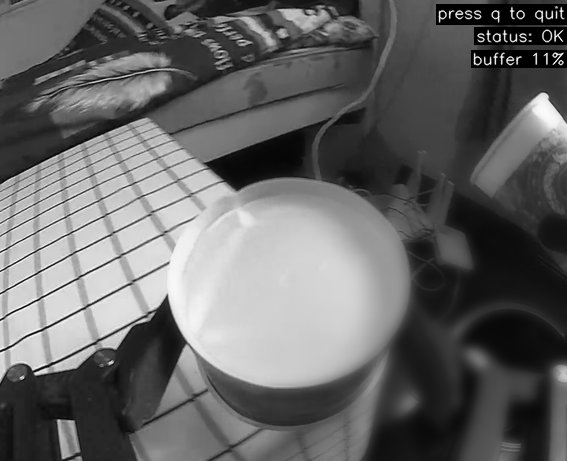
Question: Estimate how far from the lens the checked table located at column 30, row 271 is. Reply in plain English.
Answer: The z-distance from the camera to the checked table located at column 30, row 271 is 25.7 cm.

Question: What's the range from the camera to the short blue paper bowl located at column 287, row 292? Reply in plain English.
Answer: The camera is separated from the short blue paper bowl located at column 287, row 292 by 8.9 cm.

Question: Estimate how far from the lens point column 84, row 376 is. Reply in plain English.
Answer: The estimated depth of point column 84, row 376 from the camera is 6.7 cm.

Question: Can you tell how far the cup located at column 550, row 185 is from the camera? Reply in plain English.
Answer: From where the picture was taken, the cup located at column 550, row 185 is about 12.2 cm away.

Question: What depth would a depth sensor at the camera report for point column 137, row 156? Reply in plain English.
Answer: The z-distance from the camera to point column 137, row 156 is 41.4 cm.

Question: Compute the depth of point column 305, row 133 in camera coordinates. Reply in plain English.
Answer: In camera coordinates, point column 305, row 133 has a depth of 99.9 cm.

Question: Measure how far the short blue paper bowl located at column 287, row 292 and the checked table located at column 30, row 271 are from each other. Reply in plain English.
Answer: A string stretched from the short blue paper bowl located at column 287, row 292 to the checked table located at column 30, row 271 would measure 30.8 cm.

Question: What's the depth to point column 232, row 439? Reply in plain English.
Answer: Relative to the camera, point column 232, row 439 sits at a depth of 15.7 cm.

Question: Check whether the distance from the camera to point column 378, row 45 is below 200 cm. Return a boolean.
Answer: True

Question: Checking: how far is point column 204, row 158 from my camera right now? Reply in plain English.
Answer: The distance between the lens and point column 204, row 158 is 73.5 cm.

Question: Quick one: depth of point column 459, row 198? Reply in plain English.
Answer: Judging by eye, point column 459, row 198 is 90.9 cm from the camera.

